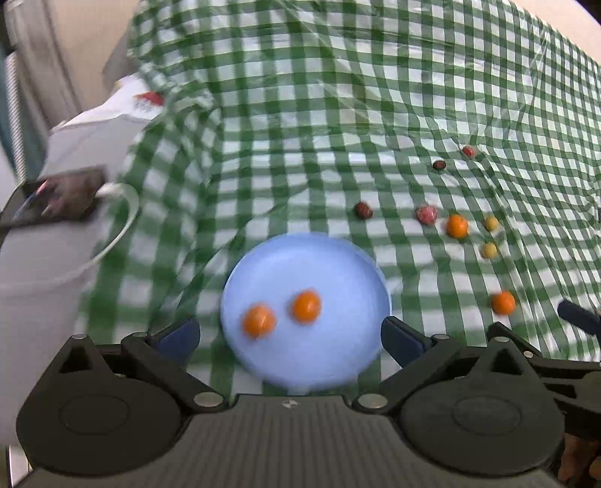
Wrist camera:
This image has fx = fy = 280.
Prompt: If I drew a straight line from the point at (161, 216) to the point at (361, 368), how long would it be?
a) 15.4 cm
b) 29.6 cm
Response: b)

Prompt: distance camera the point at (361, 269)
a) 18.8 cm
b) 35.7 cm
Response: b)

Prompt: need distance the point at (161, 370) to the point at (361, 269)
a) 67.8 cm
b) 21.5 cm
c) 46.3 cm
d) 31.5 cm
Response: d)

Prompt: Estimate the camera's range to the point at (117, 312).
a) 6.0 cm
b) 11.7 cm
c) 22.8 cm
d) 44.5 cm
Response: c)

